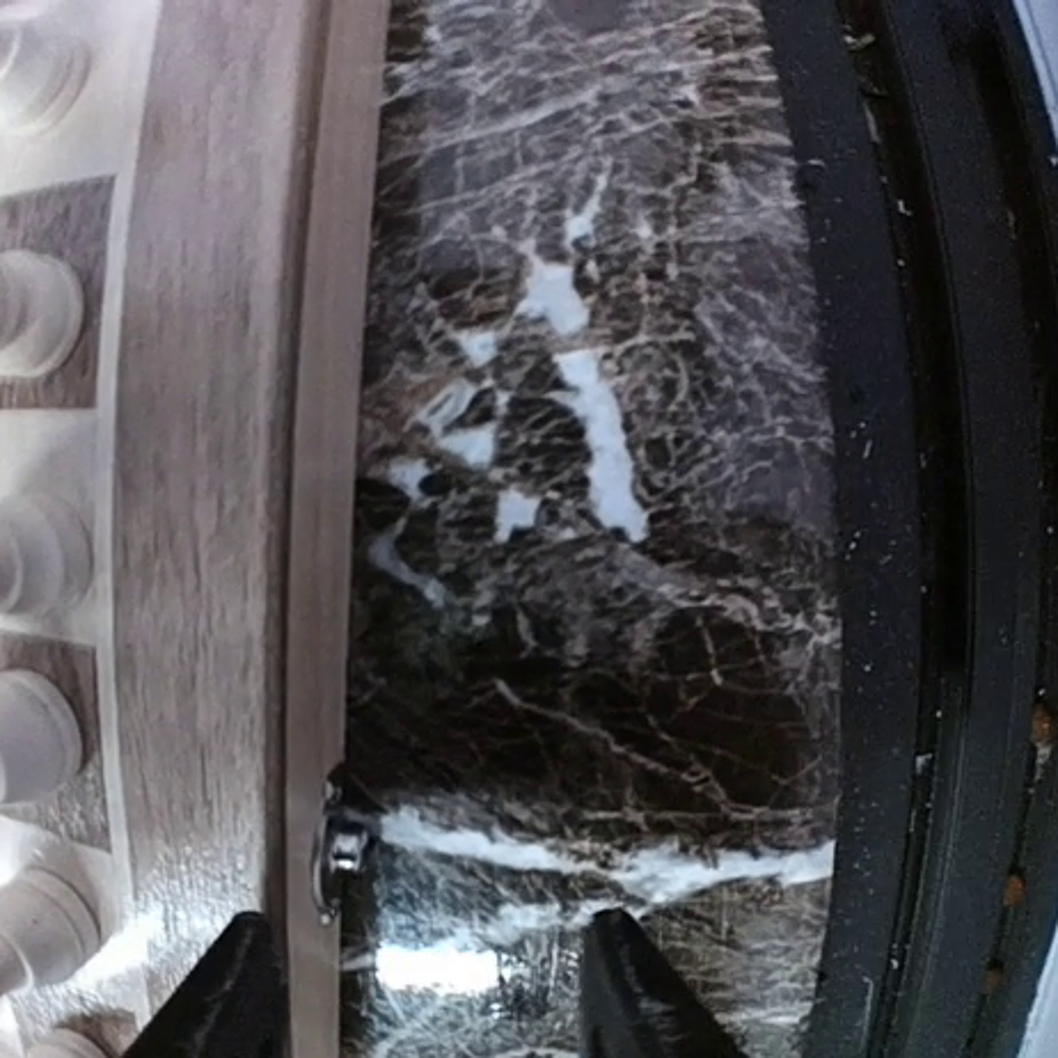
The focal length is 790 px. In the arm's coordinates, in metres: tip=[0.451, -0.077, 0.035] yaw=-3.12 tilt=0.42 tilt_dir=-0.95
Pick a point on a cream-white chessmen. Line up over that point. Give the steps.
Cream-white chessmen: pixel (24, 74)
Spot straight below the gripper: (463, 876)
Error right in the picture: about -0.051 m
Error up in the picture: about 0.114 m
Picture right, in the arm's axes = (cos(yaw), sin(yaw)) = (cos(-3.12), sin(-3.12)) = (-1.000, -0.022)
Picture up, in the arm's axes = (-sin(yaw), cos(yaw)) = (0.022, -1.000)
Move = error right * picture right + error up * picture up = -0.051 * (-1.000, -0.022) + 0.114 * (0.022, -1.000) = (0.054, -0.113) m
New position = tip + move = (0.451, -0.077) + (0.054, -0.113) = (0.505, -0.190) m
Length of the move = sqrt(0.054^2 + (-0.113)^2) = 0.125 m
Lined up to begin with (within 0.02 m)? 0.125 >= 0.02, so no
